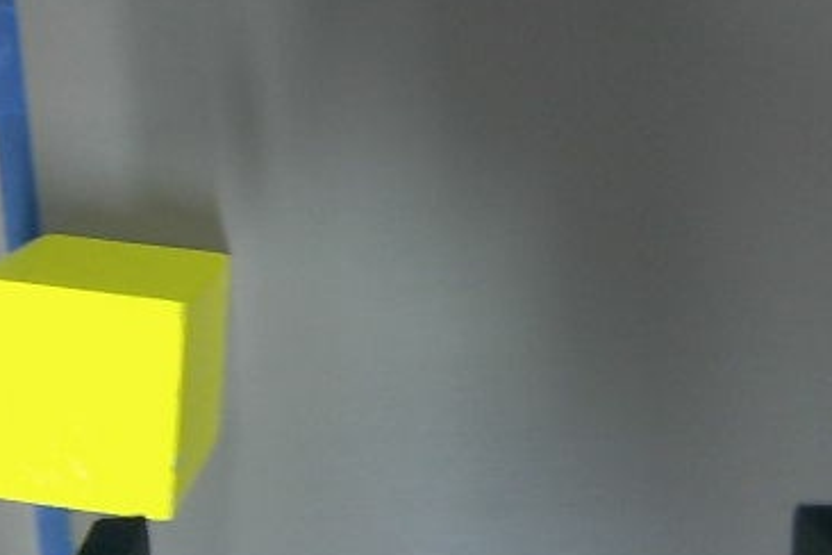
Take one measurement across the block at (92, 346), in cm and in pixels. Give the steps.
True size: about 5.8 cm
Edge pixels: (76, 508), (104, 239)
Apparent size = sqrt((104 - 76)^2 + (508 - 239)^2) = 270 px
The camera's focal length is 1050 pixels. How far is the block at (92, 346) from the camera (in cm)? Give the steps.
Depth = focal length * true size / apparent size = 1050 * 5.8 / 270 = 22.6 cm
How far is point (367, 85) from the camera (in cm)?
22.3
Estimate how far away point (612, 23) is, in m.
0.218
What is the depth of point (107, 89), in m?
0.227
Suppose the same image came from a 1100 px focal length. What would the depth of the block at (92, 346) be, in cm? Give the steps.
Depth = focal length * true size / apparent size = 1100 * 5.8 / 270 = 23.6 cm
